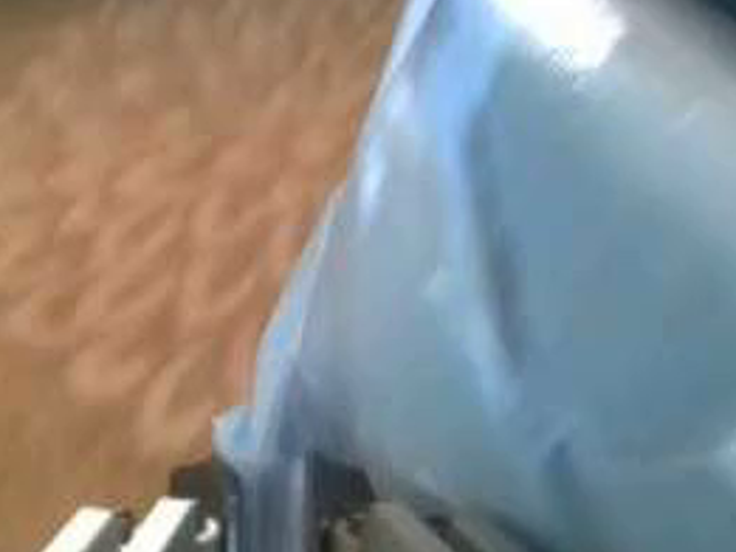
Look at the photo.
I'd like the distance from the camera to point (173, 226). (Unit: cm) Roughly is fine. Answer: 53 centimetres.
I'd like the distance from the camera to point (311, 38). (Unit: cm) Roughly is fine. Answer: 69 centimetres.
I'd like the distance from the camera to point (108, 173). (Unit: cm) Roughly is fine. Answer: 56 centimetres.
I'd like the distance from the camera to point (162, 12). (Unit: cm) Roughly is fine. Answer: 70 centimetres.
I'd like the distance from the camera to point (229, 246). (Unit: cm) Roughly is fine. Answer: 53 centimetres.
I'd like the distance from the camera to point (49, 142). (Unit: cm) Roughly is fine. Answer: 57 centimetres.
